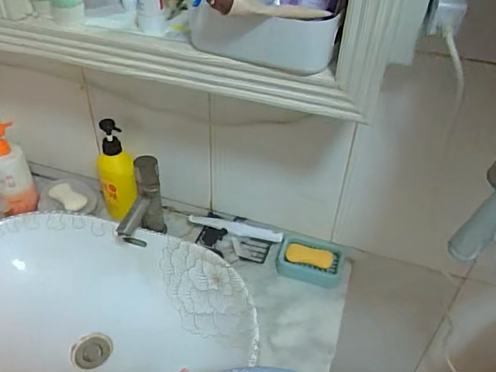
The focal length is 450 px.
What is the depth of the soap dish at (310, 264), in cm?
86.3
